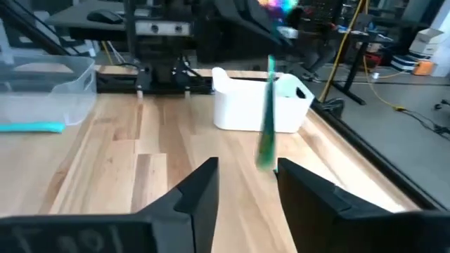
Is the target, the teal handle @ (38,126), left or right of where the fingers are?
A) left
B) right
A
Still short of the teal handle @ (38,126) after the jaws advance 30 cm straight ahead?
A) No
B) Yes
A
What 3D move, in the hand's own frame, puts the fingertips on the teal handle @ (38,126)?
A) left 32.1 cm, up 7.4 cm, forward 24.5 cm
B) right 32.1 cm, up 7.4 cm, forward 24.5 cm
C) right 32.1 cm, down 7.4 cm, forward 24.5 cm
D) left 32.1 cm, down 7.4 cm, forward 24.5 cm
D
